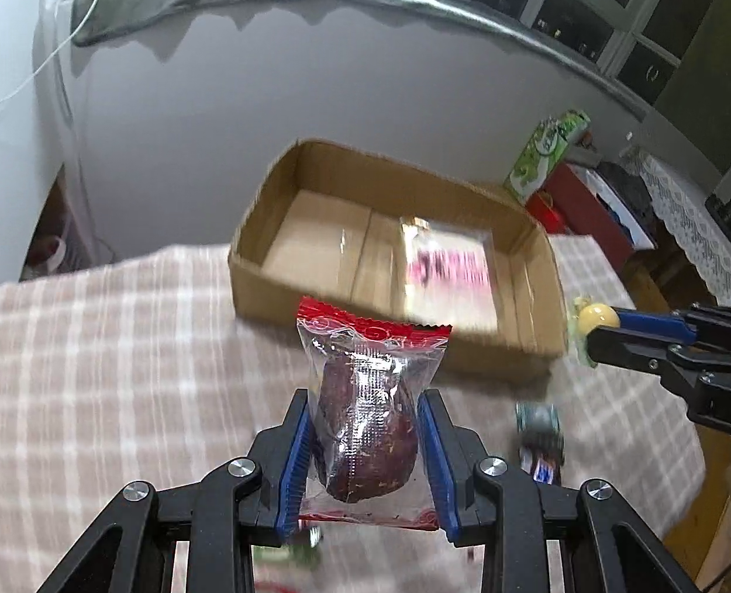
(1) Please tell me the depth of the spot at pixel (320, 282) as seen from the camera. Give it in mm. Return JSON.
Solution: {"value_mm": 293}
(2) In this picture, how far from the camera is the spot at pixel (325, 413) (mm)? Return JSON.
Solution: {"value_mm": 103}
(3) What's the length of the vector from the spot at pixel (661, 324) to the spot at pixel (325, 413) (mm)? Return JSON.
Solution: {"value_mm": 179}
(4) How far is the spot at pixel (217, 103) from me, looking through this camera (mm)? Return JSON.
Solution: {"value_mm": 545}
(5) What is the depth value of the spot at pixel (528, 128) (mm)? Return JSON.
Solution: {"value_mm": 816}
(6) The spot at pixel (613, 91) — depth (mm)? Return JSON.
Solution: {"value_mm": 737}
(7) Which lies at a shorter distance from the camera: the spot at pixel (661, 324) or the spot at pixel (495, 318)? Return JSON.
Solution: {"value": "spot at pixel (661, 324)"}
(8) What's the distance between the spot at pixel (528, 128) and the spot at pixel (613, 91) (mm)? Return JSON.
Solution: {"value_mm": 336}
